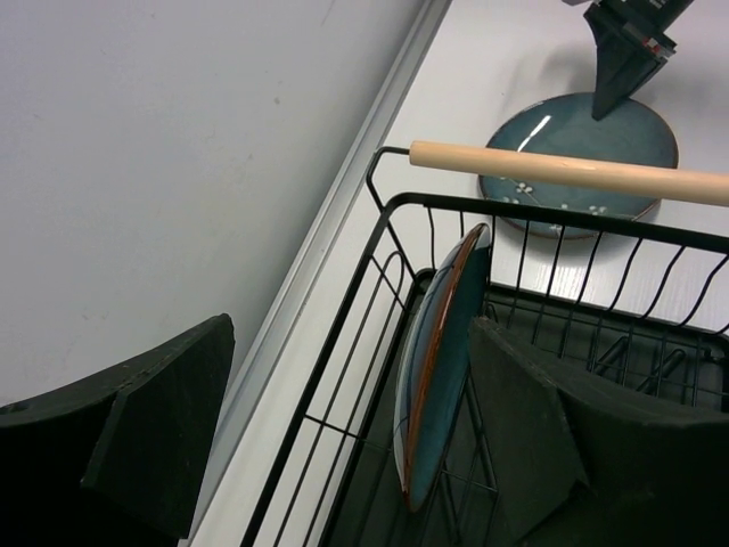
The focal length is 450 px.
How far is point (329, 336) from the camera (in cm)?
32.9
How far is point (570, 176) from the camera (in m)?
0.29
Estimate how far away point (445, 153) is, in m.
0.32
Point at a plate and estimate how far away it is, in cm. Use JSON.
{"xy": [424, 358], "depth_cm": 25.0}
